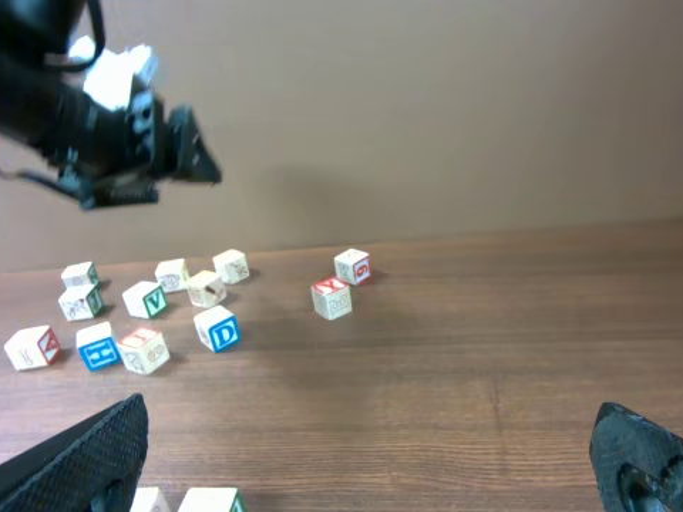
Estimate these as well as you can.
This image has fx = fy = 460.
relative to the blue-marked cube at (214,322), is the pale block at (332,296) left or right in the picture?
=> Right.
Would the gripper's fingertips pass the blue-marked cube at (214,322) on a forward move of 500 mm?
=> Yes.
